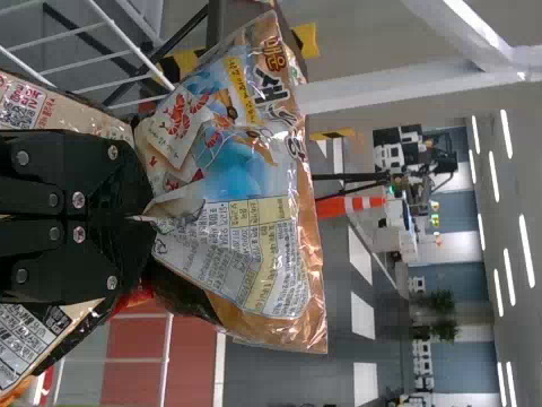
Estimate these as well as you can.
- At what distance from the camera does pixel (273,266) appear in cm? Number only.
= 15.5
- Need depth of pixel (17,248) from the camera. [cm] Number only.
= 11.4
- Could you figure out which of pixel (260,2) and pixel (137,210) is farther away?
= pixel (260,2)
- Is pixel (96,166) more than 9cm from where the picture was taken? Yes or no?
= yes
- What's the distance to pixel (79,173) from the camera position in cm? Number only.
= 13.6
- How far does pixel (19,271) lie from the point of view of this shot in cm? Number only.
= 11.8
